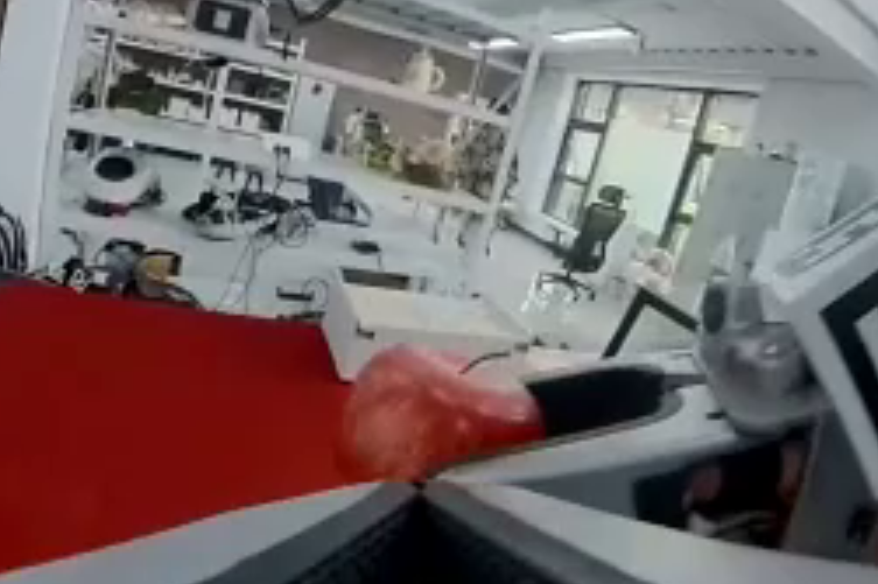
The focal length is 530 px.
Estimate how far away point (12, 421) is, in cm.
37.2
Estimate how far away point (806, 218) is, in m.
3.566
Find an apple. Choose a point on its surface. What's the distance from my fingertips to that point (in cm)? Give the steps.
Where the fingertips would meet: pixel (447, 465), depth ≈ 11.0 cm
Apple: pixel (421, 410), depth ≈ 17.8 cm
Ahead = object depth − fingertip depth = 17.8 − 11.0 = 6.8 cm
Right of the fingertips ≈ -0.4 cm
Down from the fingertips ≈ 1.3 cm
Straight-line distance = √(ahead² + right² + down²) = √(6.8² + (-0.4)² + 1.3²) = 6.9 cm
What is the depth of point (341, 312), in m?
0.649
